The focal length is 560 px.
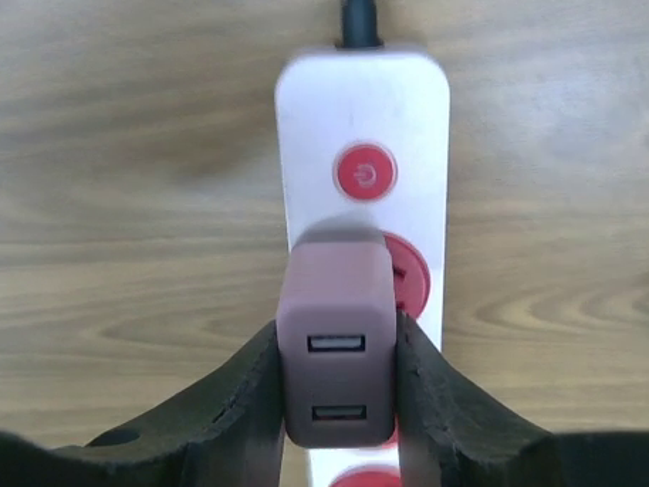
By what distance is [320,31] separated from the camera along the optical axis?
0.172 meters

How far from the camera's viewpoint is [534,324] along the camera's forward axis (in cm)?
22.3

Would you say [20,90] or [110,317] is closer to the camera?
[20,90]

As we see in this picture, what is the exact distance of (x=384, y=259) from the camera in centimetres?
14.4

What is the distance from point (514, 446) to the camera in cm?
6.6

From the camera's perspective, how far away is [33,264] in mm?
228

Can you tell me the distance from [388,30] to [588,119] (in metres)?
0.071

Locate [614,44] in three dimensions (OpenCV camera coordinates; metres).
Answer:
(0.088, -0.060, 0.165)

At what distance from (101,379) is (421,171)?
18.3cm

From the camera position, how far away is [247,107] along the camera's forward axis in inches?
7.33

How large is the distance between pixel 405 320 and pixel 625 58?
109 millimetres

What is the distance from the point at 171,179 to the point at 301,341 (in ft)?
0.327

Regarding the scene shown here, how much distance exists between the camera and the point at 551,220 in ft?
0.650

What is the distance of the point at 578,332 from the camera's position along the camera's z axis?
0.224 m

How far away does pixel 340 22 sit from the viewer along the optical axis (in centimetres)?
17.0

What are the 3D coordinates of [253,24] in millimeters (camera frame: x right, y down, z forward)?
(-21, -66, 172)

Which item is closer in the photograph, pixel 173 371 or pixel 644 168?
pixel 644 168

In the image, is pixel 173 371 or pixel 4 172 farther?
pixel 173 371

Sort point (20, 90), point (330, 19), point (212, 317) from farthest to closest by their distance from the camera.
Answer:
point (212, 317) → point (20, 90) → point (330, 19)

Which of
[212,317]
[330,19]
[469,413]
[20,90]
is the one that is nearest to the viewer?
[469,413]

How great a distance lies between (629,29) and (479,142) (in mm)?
55

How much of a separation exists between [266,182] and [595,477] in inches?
6.94

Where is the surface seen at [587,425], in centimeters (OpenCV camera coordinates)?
(12.3, 8.5, 25.2)
